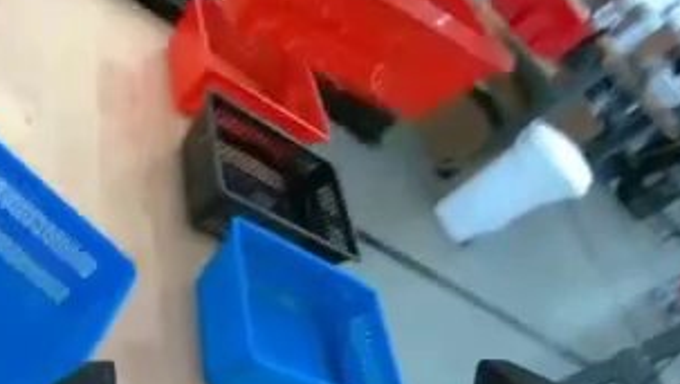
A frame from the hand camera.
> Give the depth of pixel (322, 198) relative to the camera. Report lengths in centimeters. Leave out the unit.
64.2
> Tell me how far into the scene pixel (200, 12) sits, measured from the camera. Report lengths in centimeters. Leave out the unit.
64.4
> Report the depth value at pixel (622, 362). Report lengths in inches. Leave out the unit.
102.6
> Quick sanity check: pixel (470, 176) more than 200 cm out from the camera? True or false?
True
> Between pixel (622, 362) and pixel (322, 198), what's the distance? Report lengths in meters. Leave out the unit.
2.268
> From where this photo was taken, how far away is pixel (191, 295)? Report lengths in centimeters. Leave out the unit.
48.9
